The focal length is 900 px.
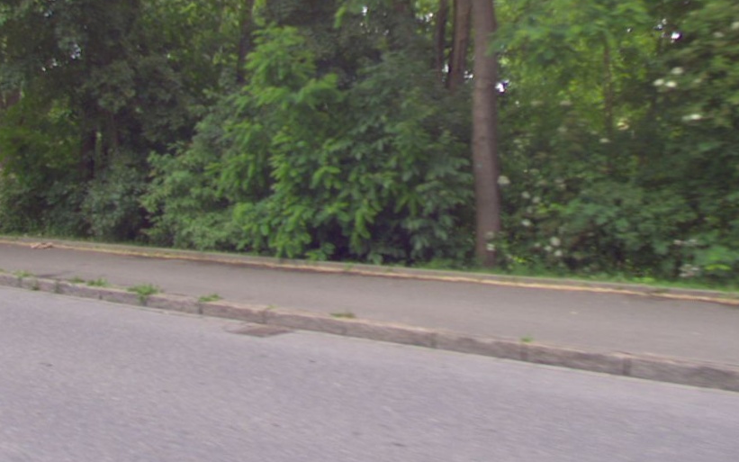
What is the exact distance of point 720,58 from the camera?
32.4 ft

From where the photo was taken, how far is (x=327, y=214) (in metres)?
11.6

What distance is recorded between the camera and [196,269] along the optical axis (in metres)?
12.2

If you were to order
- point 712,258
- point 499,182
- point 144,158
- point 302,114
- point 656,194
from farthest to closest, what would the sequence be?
point 144,158, point 302,114, point 499,182, point 656,194, point 712,258

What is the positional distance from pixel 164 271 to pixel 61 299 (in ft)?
5.27

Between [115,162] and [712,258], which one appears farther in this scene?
[115,162]

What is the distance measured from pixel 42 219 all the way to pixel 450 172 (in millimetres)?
11037

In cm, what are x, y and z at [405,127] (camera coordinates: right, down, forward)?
(42, -123, 1093)

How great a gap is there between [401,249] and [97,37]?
5868 mm

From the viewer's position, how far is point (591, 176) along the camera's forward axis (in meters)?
11.3

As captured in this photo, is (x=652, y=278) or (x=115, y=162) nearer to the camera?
(x=652, y=278)

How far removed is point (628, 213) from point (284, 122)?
15.6 ft

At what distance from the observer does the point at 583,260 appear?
38.1 ft

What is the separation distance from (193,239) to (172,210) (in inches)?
63.6

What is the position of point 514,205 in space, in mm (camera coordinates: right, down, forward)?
(1928, -336, 12391)

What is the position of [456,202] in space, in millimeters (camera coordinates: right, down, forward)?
(1039, -345, 11059)

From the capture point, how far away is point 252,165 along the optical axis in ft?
42.0

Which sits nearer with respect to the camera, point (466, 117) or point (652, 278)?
point (652, 278)

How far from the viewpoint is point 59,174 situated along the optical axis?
17520 mm

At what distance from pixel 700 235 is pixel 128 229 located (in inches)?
363

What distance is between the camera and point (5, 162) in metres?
17.7

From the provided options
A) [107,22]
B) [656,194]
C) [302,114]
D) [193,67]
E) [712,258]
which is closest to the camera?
[712,258]

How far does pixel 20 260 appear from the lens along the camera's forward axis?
1377cm
